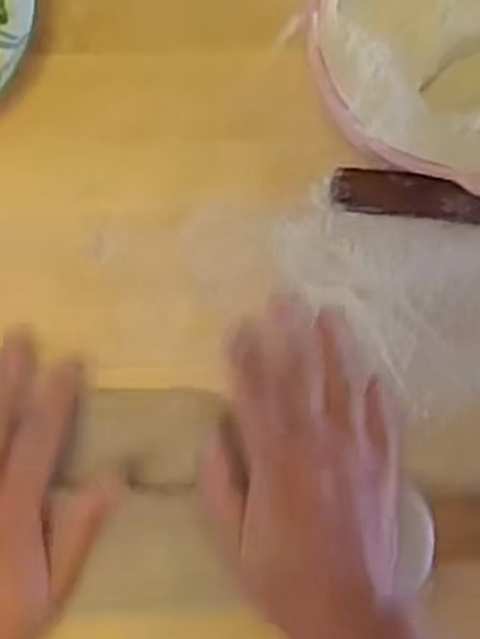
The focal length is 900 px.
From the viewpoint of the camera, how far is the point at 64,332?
1.627 ft

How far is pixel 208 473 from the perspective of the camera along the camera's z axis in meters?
0.43

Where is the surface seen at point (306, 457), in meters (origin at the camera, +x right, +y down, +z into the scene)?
(0.032, 0.066, 0.436)

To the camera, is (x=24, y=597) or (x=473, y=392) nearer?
(x=24, y=597)

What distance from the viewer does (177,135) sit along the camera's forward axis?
1.688ft

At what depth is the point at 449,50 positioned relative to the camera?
1.570 ft

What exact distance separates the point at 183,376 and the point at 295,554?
125 mm

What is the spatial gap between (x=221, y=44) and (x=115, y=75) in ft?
0.22

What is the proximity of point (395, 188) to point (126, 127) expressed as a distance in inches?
6.22

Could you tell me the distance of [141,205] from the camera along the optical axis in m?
0.51

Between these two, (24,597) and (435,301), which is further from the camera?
(435,301)

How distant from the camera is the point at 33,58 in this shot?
50.3cm

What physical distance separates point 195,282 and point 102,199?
70 millimetres

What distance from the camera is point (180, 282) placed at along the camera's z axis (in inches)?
20.03

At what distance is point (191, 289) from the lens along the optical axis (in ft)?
1.67

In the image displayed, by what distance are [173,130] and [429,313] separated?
0.18 metres

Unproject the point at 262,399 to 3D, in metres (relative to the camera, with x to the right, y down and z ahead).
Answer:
(0.011, 0.039, 0.445)

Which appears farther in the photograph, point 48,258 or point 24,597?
point 48,258

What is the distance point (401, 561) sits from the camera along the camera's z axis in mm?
452

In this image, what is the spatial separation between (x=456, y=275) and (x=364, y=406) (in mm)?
112

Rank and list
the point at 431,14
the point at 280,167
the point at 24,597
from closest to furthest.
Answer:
the point at 24,597
the point at 431,14
the point at 280,167

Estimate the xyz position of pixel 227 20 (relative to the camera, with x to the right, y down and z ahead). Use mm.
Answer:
(-7, -177, 522)

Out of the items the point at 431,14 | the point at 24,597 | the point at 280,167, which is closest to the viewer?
the point at 24,597
